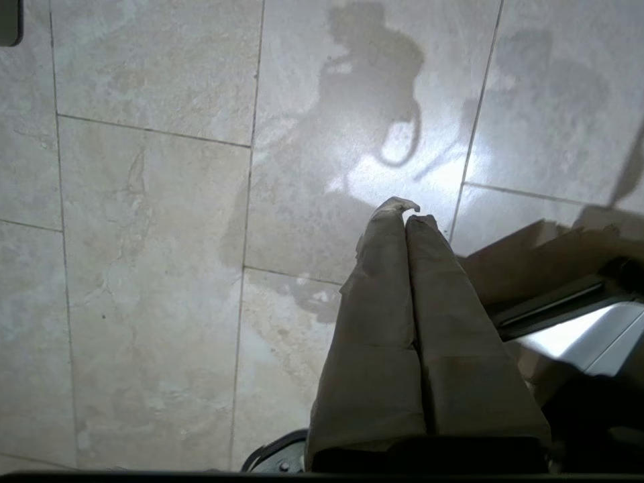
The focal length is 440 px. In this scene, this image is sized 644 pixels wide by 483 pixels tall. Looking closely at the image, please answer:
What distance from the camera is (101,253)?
32.29 inches

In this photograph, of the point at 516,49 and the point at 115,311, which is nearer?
the point at 516,49

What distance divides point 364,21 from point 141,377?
29.81 inches

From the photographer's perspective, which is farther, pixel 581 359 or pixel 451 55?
pixel 451 55

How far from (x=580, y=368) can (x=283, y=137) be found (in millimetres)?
515

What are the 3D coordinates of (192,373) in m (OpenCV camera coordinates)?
(-0.246, 0.252, 0.854)

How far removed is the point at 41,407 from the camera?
0.96 m

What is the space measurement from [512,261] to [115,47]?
0.70m

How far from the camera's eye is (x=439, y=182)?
0.66 metres

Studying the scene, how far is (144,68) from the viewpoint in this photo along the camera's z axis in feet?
2.31

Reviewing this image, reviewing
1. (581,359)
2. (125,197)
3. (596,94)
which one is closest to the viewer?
(581,359)

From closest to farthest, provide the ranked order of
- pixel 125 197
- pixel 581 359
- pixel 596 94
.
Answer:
pixel 581 359, pixel 596 94, pixel 125 197

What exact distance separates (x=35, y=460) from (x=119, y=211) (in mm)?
641

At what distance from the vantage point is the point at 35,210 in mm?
821

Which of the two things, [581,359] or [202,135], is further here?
[202,135]

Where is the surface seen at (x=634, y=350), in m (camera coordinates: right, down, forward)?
(0.323, 0.113, 0.418)

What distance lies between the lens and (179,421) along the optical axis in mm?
894

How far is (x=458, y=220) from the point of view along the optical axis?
0.67 m

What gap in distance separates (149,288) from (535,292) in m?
0.67

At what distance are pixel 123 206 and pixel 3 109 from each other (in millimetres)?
245

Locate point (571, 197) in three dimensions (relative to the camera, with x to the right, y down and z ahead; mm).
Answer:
(377, -67, 624)

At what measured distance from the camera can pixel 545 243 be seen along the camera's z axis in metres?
0.65

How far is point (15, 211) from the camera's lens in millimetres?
830
